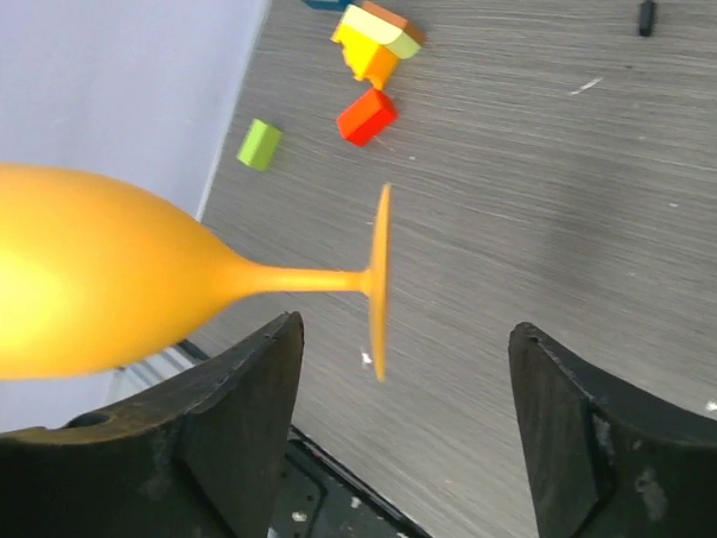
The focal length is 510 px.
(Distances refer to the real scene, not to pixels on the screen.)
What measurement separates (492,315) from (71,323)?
297mm

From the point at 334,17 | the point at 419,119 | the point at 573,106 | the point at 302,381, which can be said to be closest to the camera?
the point at 573,106

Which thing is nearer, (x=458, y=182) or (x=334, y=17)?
(x=458, y=182)

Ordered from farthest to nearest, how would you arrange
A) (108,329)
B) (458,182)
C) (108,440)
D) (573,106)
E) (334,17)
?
(334,17)
(458,182)
(573,106)
(108,329)
(108,440)

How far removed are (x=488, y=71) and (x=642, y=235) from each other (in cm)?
19.3

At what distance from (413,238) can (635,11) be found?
24.4cm

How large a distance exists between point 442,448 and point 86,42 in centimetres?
57.2

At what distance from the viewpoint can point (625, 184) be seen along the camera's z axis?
343mm

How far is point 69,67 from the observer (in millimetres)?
596

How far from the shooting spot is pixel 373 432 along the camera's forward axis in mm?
458

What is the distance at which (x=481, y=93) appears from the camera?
42.9cm

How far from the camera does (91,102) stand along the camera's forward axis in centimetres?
62.3

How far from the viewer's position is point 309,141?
0.56 m

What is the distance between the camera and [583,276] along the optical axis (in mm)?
354

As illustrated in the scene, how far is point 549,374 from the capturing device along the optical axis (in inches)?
4.04

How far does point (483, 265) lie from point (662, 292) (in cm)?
13.5

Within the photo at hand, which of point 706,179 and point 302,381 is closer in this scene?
point 706,179

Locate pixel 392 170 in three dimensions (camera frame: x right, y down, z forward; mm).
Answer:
(33, -92, 482)

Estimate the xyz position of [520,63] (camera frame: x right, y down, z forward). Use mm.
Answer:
(133, -168, 409)

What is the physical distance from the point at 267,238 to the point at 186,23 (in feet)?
1.00

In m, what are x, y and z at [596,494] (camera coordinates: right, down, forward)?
(0.037, 0.035, 0.076)

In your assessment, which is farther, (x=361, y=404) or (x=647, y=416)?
(x=361, y=404)

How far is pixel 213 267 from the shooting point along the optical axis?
194mm
